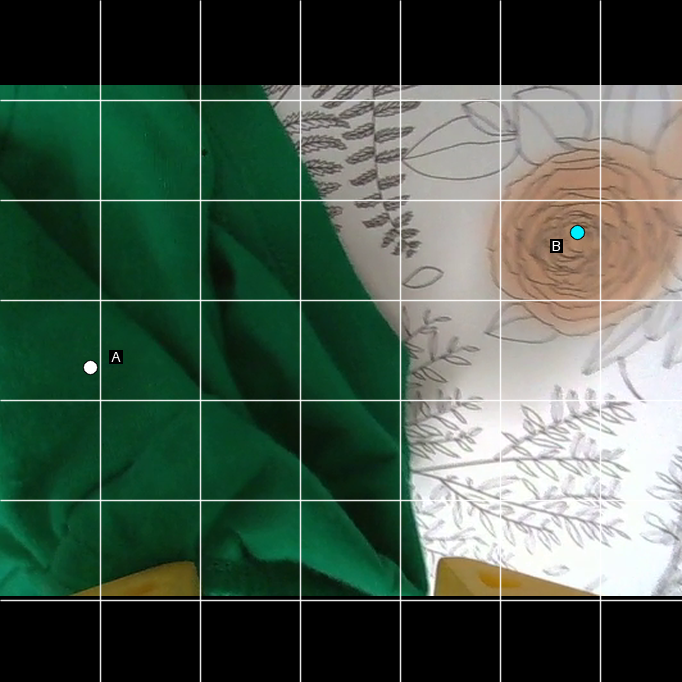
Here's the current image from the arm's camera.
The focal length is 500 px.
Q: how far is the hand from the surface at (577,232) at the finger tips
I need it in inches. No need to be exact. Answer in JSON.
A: {"result_in": 4}
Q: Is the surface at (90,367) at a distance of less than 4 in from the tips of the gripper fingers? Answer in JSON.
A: {"result": true}
